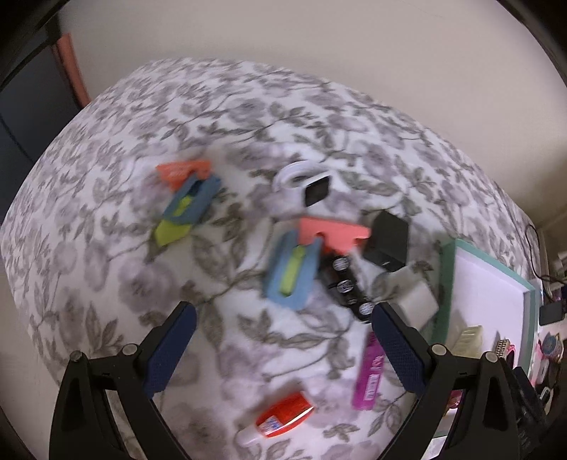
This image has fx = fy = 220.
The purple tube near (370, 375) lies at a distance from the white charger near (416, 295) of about 9 cm.
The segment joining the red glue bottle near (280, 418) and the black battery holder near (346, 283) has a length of 13 cm.
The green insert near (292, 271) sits 19 cm from the camera.
